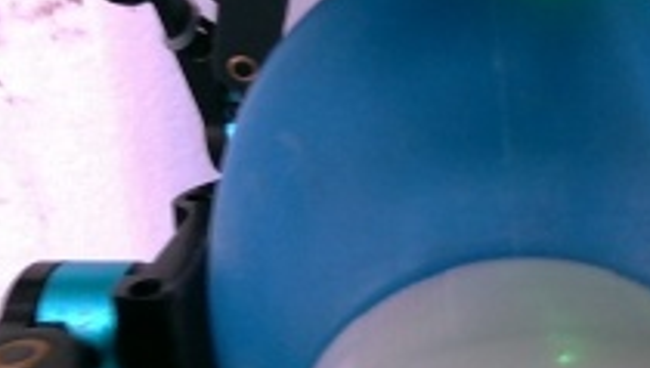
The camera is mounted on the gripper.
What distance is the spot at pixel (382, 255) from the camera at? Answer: Roughly 7.9 centimetres
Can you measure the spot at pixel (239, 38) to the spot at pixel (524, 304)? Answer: Roughly 9.4 centimetres
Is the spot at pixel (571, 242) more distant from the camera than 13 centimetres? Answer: No
